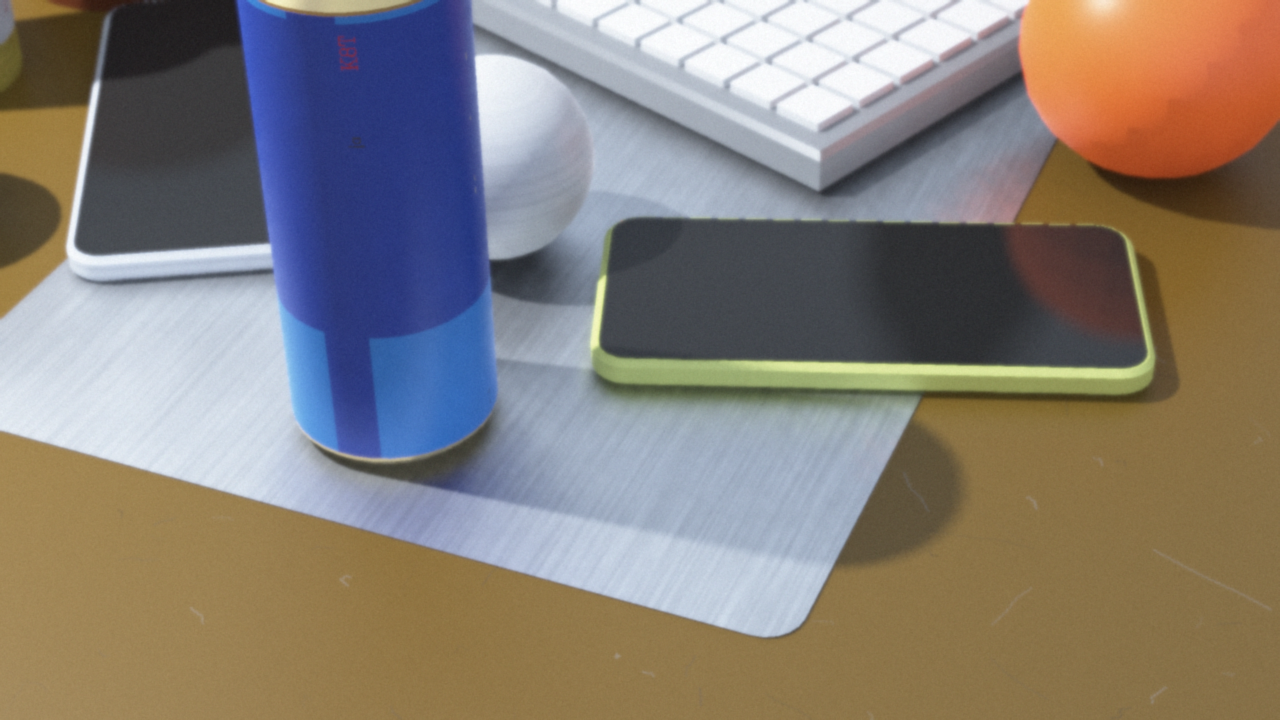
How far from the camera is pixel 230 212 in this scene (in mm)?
665

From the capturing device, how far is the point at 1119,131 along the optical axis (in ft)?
2.142

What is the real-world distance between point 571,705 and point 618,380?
0.383 feet

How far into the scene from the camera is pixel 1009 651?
528 millimetres

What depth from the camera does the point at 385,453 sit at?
577mm

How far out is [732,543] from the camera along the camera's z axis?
21.98 inches

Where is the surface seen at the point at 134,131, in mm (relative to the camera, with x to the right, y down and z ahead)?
(-153, -69, 702)

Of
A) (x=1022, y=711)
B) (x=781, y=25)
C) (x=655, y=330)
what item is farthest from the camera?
(x=781, y=25)

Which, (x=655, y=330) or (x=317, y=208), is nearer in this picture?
(x=317, y=208)

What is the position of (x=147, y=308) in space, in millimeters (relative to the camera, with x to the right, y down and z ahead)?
(-136, -14, 641)

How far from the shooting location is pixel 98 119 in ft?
2.323

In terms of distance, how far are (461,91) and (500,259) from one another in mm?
129

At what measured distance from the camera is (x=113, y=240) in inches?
25.75

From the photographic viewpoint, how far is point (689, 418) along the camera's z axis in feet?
1.961

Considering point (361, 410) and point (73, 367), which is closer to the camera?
point (361, 410)

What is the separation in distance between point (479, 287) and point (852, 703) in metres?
0.138

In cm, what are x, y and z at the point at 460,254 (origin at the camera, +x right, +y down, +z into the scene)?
(-4.3, -2.5, 55.5)

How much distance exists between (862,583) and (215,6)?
0.337m

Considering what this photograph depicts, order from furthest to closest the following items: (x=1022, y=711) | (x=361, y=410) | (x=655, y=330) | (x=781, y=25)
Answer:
(x=781, y=25)
(x=655, y=330)
(x=361, y=410)
(x=1022, y=711)

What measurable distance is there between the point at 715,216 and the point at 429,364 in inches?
5.44

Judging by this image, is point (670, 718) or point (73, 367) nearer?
point (670, 718)

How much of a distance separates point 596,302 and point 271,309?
0.091m

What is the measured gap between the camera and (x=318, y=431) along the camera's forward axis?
581 mm
